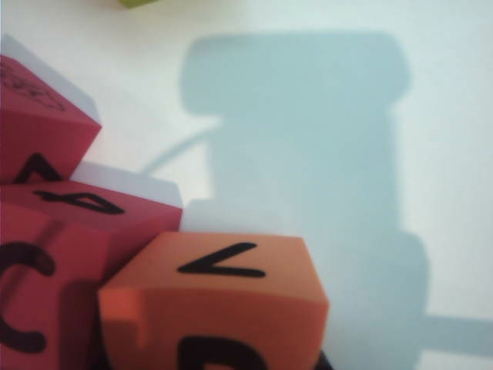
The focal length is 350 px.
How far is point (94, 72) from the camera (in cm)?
14.5
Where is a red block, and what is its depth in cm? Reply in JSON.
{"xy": [47, 134], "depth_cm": 12.4}
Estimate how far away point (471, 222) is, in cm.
12.3
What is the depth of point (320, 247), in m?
0.133
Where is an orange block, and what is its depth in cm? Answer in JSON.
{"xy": [219, 301], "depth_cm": 7.3}
